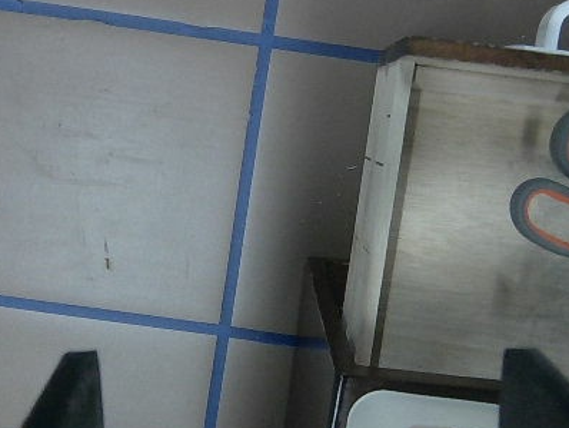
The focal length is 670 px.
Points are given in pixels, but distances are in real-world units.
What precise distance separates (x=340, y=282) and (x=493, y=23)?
0.744 ft

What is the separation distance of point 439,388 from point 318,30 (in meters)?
0.285

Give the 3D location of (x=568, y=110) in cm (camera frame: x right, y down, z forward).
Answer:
(16.8, -6.1, 40.2)

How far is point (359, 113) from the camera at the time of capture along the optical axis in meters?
0.518

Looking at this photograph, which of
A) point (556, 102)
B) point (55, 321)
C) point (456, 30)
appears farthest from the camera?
point (55, 321)

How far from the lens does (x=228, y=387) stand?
56.1 centimetres

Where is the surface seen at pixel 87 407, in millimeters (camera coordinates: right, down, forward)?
(-39, 39, 133)

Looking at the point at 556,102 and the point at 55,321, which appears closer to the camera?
the point at 556,102

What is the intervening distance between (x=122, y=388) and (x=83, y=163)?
191mm

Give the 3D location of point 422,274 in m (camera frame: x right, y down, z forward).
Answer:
(0.084, 0.037, 0.416)

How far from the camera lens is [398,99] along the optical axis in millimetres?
352

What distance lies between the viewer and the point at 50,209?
52.6 cm

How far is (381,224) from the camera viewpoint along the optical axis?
384 mm

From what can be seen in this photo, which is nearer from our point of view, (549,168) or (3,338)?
(549,168)

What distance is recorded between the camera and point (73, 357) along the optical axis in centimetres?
13.8

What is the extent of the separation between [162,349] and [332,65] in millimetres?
268

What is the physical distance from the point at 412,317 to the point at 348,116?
0.173m

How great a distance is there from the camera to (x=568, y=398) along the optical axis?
0.122 m

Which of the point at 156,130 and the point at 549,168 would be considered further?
the point at 156,130

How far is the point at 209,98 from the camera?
1.679 feet

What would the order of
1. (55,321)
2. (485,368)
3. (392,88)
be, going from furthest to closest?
1. (55,321)
2. (485,368)
3. (392,88)

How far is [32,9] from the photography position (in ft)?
1.621

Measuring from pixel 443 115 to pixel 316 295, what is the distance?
145 mm
